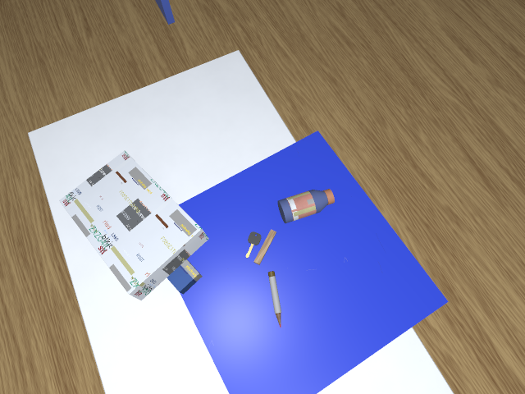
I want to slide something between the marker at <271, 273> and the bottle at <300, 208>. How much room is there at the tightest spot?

0.093 meters

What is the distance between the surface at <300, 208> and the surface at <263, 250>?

0.106 meters

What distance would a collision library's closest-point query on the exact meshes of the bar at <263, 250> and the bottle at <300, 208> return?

0.023 meters

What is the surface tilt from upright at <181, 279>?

90 degrees

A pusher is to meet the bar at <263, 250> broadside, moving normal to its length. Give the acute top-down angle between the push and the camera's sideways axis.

29 degrees

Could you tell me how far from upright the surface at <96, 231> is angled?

80 degrees

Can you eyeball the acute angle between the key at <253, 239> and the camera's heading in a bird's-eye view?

23 degrees

